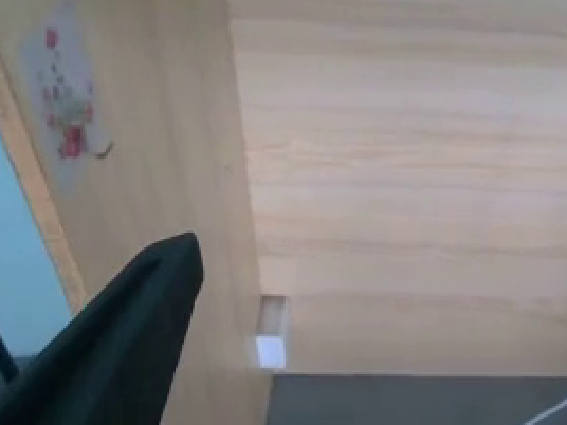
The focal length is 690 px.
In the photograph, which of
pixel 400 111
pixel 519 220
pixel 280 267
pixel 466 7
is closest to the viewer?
pixel 466 7

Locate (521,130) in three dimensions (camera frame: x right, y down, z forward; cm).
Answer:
(30.1, -10.5, 90.1)

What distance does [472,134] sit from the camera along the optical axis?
0.913 m

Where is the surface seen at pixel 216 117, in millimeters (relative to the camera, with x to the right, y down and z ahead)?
(-65, -95, 793)

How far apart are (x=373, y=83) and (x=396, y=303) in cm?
39.0

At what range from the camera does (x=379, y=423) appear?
117.0 centimetres

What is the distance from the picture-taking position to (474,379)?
47.77 inches

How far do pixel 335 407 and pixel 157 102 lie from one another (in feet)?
2.462

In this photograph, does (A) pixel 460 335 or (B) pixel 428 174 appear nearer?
(B) pixel 428 174

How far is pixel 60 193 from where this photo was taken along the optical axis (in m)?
0.430

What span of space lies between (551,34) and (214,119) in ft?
1.281

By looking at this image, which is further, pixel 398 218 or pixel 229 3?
pixel 398 218

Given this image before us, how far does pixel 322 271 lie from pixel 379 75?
33.7cm

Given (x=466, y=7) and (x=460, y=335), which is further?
(x=460, y=335)

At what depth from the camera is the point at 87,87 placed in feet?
1.513

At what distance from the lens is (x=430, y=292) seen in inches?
43.52

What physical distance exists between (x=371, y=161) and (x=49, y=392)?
0.871m

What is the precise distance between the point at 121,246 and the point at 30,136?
13.6 centimetres

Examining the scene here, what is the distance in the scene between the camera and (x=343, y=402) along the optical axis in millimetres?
1202

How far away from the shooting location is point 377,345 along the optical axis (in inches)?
47.04

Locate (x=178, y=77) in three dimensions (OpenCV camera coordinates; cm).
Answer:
(-8.3, -11.0, 64.8)

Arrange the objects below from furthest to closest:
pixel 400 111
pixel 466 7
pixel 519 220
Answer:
pixel 519 220
pixel 400 111
pixel 466 7

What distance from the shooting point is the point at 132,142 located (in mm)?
535
